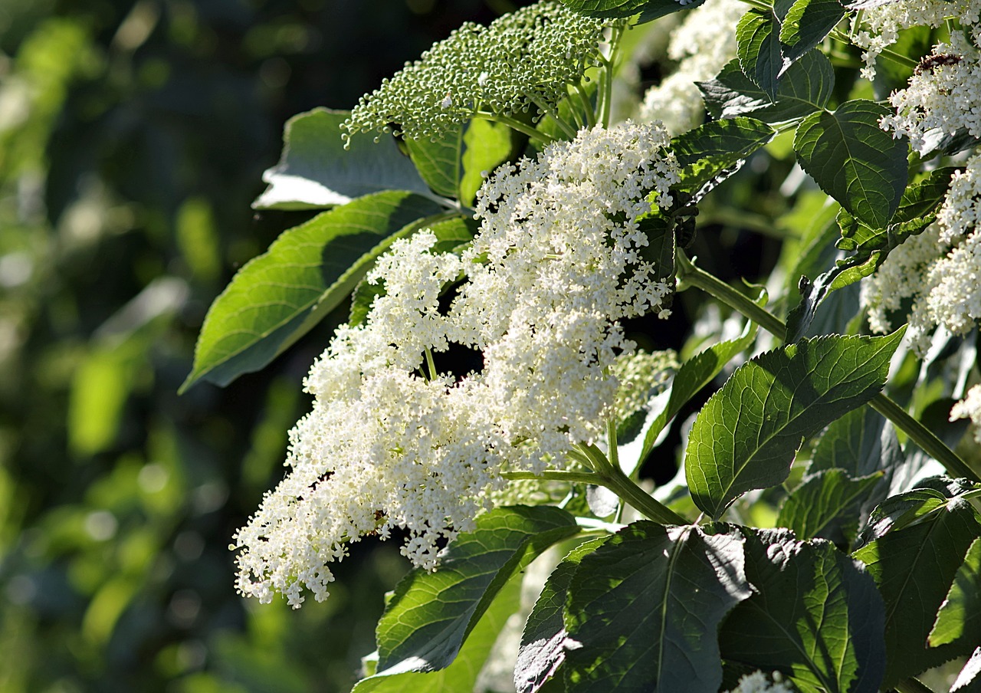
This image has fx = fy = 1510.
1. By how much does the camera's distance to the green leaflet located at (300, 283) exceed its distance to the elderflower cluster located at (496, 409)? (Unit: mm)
~134 mm.
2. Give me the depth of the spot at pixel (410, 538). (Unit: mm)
~384 mm.
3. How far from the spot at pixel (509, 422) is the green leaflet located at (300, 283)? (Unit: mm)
~156 mm.
